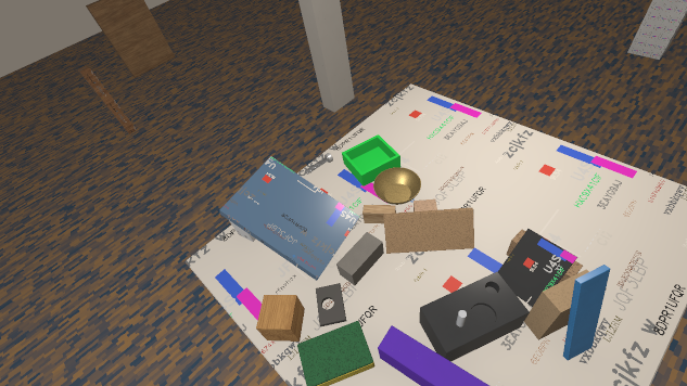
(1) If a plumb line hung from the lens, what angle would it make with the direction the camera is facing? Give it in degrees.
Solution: 42 deg
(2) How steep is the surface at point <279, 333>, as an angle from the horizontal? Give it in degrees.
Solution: 88 deg
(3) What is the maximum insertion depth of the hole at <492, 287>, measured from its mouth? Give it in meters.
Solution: 0.019 m
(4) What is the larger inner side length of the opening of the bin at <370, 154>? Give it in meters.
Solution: 0.089 m
